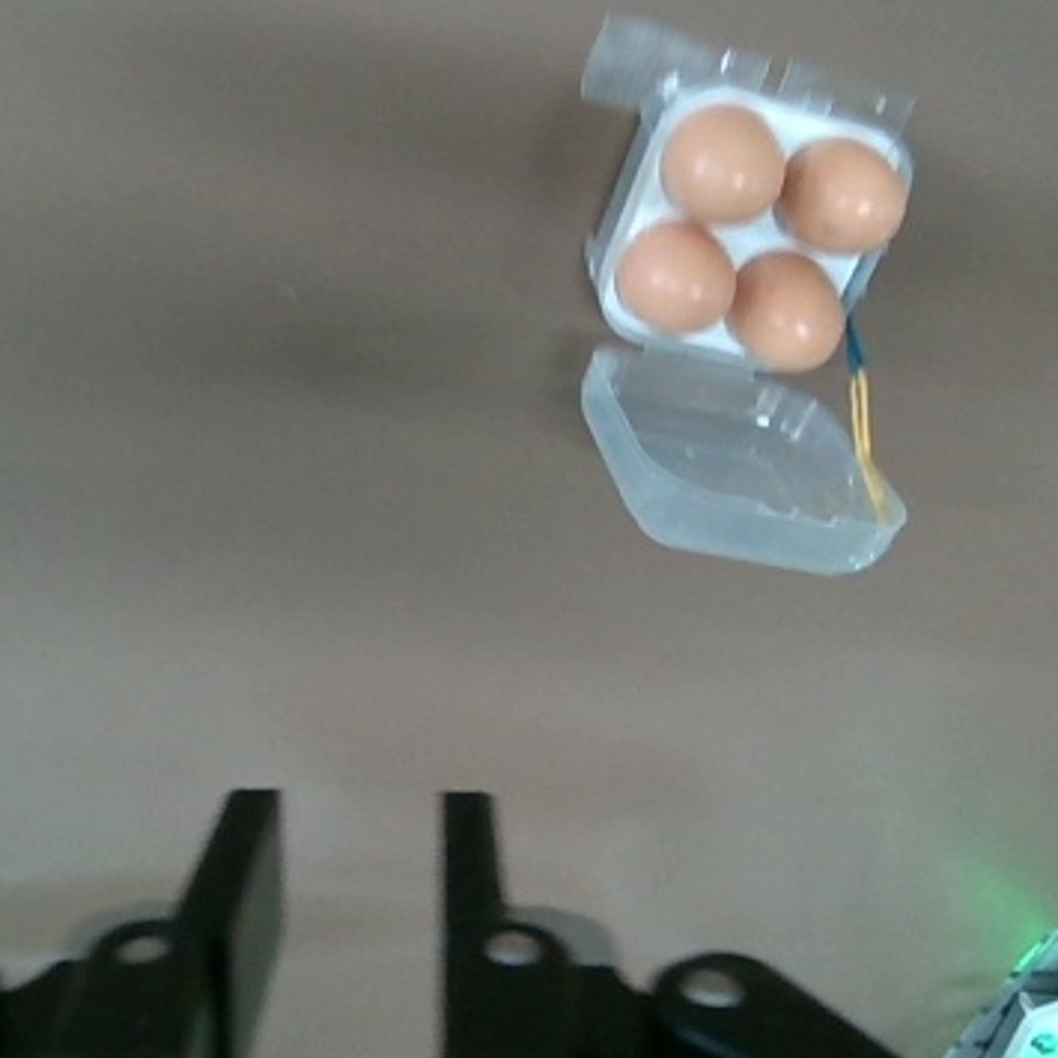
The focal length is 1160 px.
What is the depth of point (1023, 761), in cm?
66.2
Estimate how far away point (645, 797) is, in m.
0.635
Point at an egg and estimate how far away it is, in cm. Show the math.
Pixel: (791, 320)
Endpoints: (742, 268), (830, 356)
Apparent span = sqrt((830 - 742)**2 + (356 - 268)**2) = 124 px
Physical span ~ 4.8 cm
Depth = focal length * physical span / apparent span = 1160 * 4.8 / 124 = 44.9 cm
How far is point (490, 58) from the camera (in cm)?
41.9
